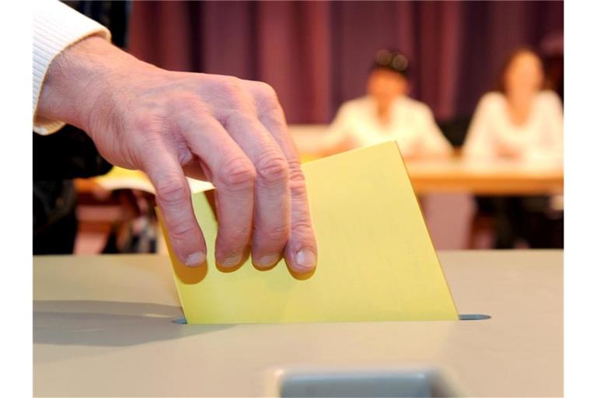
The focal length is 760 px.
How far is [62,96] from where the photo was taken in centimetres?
69

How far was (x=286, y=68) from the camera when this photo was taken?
541 centimetres

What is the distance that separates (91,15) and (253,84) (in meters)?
0.52

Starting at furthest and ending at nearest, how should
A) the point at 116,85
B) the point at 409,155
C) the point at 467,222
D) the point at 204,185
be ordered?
the point at 467,222 > the point at 409,155 > the point at 204,185 > the point at 116,85

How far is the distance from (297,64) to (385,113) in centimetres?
109

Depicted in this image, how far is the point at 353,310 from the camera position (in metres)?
0.61

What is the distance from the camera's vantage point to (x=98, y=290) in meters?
0.75

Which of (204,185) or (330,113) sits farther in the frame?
(330,113)

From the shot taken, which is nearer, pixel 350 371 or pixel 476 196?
pixel 350 371

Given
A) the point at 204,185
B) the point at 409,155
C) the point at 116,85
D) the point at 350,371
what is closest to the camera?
the point at 350,371

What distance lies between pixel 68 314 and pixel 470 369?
35 centimetres

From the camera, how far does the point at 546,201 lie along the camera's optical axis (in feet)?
12.5

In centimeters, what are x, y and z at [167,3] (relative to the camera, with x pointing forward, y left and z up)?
(536, 92, 137)

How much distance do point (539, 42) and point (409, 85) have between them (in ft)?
4.14

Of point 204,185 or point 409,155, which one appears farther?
point 409,155

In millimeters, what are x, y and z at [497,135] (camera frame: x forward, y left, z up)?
(4277, -1113, 355)

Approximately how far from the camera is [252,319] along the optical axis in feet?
2.00

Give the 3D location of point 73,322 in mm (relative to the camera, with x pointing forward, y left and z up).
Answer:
(624, 184, -101)

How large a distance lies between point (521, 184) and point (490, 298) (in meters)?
2.49

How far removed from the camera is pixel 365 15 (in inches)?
211

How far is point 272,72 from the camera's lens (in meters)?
5.41

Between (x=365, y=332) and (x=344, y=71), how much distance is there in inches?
195

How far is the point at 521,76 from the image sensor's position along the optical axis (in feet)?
14.0
